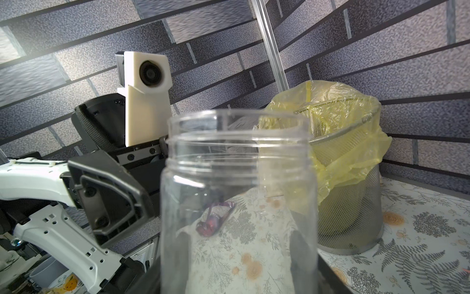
**If something struck the bin at x=356, y=216 on its right as seen in the photo, would the bin at x=356, y=216 move toward the middle or the edge of the frame?**
The middle.

**Would cropping away the left half of the photo leave the part of the bin at x=356, y=216 in it?**
Yes.

